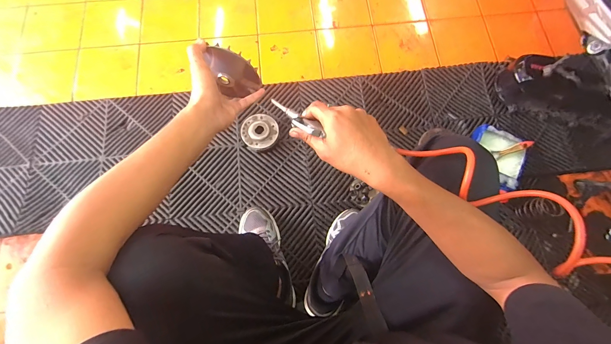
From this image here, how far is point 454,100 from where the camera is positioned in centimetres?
86.8

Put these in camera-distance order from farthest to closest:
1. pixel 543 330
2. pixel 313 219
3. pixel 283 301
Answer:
1. pixel 313 219
2. pixel 283 301
3. pixel 543 330

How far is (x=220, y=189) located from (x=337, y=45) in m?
0.608

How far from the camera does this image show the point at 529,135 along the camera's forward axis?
2.742 ft

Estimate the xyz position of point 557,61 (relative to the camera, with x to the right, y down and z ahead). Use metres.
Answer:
(0.655, -0.288, 0.710)

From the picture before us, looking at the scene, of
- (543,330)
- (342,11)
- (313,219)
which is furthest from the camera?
(342,11)

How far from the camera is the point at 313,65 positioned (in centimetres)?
90.4

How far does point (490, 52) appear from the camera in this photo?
0.915 meters

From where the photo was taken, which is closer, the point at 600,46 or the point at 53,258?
the point at 53,258

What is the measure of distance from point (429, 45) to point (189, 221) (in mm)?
948

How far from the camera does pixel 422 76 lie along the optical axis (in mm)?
879

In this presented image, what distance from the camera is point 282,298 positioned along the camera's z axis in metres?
0.594

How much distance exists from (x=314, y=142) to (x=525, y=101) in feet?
2.622

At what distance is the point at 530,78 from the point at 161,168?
3.127 feet

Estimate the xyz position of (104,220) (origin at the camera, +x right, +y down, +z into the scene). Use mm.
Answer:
(-205, 49, 279)

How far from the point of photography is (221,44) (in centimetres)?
92.2

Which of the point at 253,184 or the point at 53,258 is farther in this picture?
the point at 253,184

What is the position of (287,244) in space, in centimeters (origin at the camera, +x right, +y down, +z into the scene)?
(-4.9, 19.7, 74.4)

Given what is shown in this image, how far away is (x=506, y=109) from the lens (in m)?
0.844

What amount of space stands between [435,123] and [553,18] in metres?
0.554

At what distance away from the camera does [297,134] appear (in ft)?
1.244

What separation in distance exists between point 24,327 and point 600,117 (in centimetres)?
111.9

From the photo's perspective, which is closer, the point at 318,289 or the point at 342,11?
the point at 318,289
